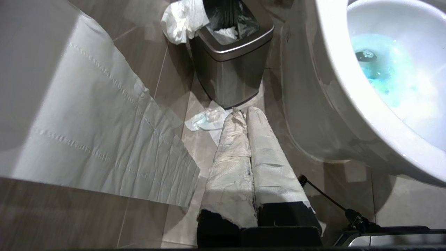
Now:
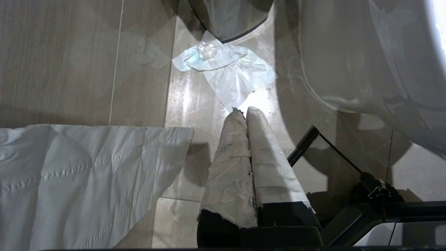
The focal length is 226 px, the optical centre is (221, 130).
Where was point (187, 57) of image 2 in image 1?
[196, 120]
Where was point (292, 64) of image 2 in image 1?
[280, 125]
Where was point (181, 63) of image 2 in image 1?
[192, 124]
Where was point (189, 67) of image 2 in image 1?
[198, 127]
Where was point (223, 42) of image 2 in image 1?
[225, 109]
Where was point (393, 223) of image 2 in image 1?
[369, 237]
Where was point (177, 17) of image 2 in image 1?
[190, 92]
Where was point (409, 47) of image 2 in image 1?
[332, 89]
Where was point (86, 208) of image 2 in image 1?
[146, 155]
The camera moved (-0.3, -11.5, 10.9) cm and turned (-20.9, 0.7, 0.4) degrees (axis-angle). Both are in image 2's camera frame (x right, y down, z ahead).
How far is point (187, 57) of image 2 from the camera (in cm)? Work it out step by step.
Match in image 1: (196, 120)
Lens distortion: small
Corrected for the turn = (196, 120) rotated by (20.9, -0.7, -0.4) degrees = (190, 32)
Disparity in y = 32 − 57 = -25 px
Pixels from centre = 32 − 130 = -98 px
Depth = (focal length × move down − pixels from centre × move ahead) ÷ disparity = (226 × (-11.5) − (-98) × 10.9) ÷ (-25) = (-2599 − (-1068.2)) ÷ (-25) = -1530.8 ÷ (-25) = 61.2 cm
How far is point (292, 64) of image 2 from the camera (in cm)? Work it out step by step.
Match in image 1: (280, 125)
Lens distortion: small
Corrected for the turn = (280, 125) rotated by (20.9, -0.7, -0.4) degrees = (281, 38)
Disparity in y = 38 − 64 = -26 px
Pixels from centre = 38 − 130 = -92 px
Depth = (focal length × move down − pixels from centre × move ahead) ÷ disparity = (226 × (-11.5) − (-92) × 10.9) ÷ (-26) = (-2599 − (-1002.8)) ÷ (-26) = -1596.2 ÷ (-26) = 61.4 cm
